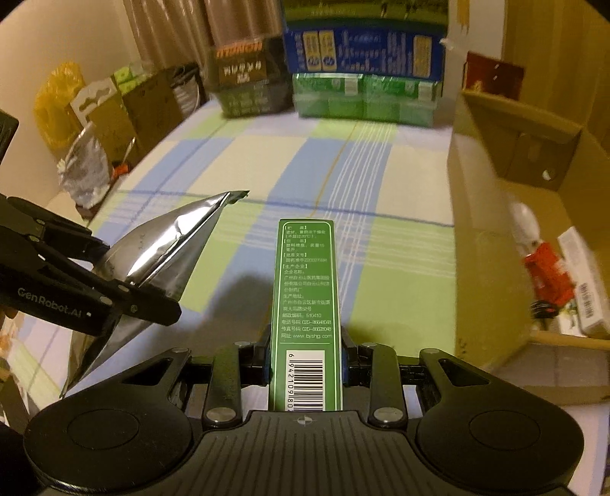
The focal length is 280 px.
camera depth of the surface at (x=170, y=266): 16.9 cm
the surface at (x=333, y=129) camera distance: 47.6 cm
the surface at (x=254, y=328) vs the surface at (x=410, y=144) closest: The surface at (x=254, y=328)
